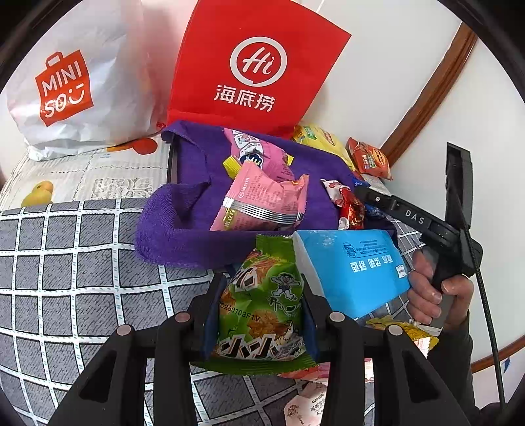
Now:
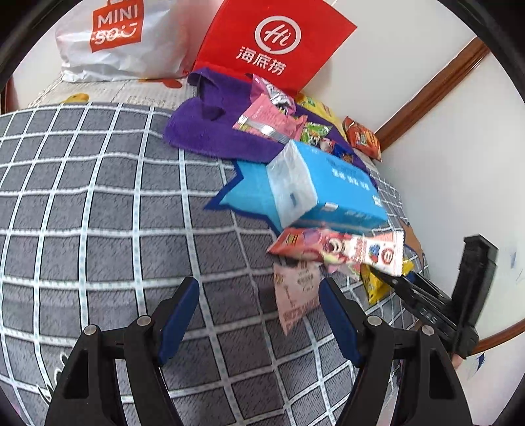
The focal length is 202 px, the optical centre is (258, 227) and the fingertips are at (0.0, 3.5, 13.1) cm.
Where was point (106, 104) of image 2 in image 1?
[66, 207]
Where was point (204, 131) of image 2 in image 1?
[180, 245]
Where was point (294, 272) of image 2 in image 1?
[307, 400]
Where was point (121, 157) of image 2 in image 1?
[95, 292]
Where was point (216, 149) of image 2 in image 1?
[201, 260]
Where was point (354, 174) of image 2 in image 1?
[375, 249]
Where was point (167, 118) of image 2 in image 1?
[138, 215]
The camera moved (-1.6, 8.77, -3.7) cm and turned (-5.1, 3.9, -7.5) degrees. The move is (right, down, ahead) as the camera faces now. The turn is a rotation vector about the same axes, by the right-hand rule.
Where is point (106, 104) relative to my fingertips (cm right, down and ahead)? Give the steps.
Same point in image 1: (66, 207)
Lens distortion: too large to triangulate
Depth ~ 15.4 cm
Right of the camera ~ -18.2 cm
Down from the camera ~ -14.7 cm
From the fingertips = (right, down, depth) - fingertips = (-18.2, -14.7, 15.4) - (0.0, 3.5, 13.1) = (-18.2, -18.2, 2.3) cm
Between the fingers? no
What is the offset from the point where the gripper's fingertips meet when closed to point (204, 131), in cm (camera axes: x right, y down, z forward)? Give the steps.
Same point in image 1: (180, 245)
Lens distortion: too large to triangulate
Depth ~ 17.9 cm
Right of the camera ~ -5.4 cm
Down from the camera ~ -9.5 cm
From the fingertips = (right, down, depth) - fingertips = (-5.4, -9.5, 17.9) - (0.0, 3.5, 13.1) = (-5.4, -13.0, 4.8) cm
Between the fingers? no
